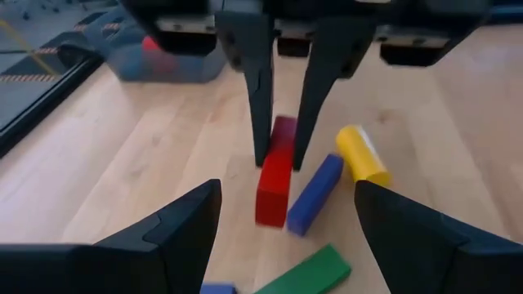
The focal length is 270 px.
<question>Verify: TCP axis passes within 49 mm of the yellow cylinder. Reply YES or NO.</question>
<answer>NO</answer>
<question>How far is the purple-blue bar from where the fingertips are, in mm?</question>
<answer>Straight-line range from the fingertips to the purple-blue bar: 116 mm.</answer>
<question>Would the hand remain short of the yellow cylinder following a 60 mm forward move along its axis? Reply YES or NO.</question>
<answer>YES</answer>
